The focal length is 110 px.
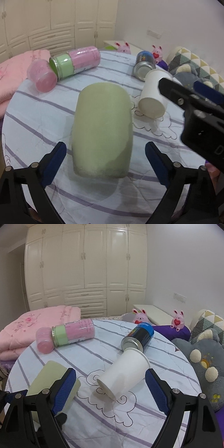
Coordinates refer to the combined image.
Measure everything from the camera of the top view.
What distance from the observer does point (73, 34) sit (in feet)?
4.479

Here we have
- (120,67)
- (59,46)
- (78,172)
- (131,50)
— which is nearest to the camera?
(78,172)

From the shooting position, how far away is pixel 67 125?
168 mm

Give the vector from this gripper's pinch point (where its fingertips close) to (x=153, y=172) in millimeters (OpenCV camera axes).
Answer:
(73, 54, 3)

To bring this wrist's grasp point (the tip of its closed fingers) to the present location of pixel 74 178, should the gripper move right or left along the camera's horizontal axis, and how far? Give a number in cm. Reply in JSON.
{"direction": "left", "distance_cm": 4.0}

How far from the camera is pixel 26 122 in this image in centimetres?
15.4

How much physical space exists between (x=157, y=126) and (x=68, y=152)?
0.162 meters

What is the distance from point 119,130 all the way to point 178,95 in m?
0.064

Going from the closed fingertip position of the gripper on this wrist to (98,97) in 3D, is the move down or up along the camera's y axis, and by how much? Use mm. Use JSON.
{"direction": "up", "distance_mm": 53}

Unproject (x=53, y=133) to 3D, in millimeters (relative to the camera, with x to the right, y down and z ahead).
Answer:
(-96, 35, 153)

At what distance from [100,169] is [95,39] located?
6.956 feet

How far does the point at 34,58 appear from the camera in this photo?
771 mm

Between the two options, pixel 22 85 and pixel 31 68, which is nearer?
pixel 31 68

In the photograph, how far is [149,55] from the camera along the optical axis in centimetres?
28.6

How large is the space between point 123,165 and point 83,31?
202.2 centimetres

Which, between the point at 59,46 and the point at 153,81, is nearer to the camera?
the point at 153,81

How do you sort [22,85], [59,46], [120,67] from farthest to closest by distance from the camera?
1. [59,46]
2. [120,67]
3. [22,85]

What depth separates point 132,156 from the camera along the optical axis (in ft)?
0.485

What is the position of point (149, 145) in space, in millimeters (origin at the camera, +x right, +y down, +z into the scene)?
(40, 35, 103)

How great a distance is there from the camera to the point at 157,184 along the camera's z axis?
0.119 m

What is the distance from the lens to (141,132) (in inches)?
7.02

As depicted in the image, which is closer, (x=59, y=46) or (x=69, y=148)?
(x=69, y=148)

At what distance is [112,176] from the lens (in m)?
0.086

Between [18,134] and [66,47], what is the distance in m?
1.892

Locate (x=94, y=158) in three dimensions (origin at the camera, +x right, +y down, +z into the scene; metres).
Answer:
(-0.015, 0.041, 0.087)

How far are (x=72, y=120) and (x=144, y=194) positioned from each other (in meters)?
0.167

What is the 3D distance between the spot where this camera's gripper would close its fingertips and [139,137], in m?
0.070
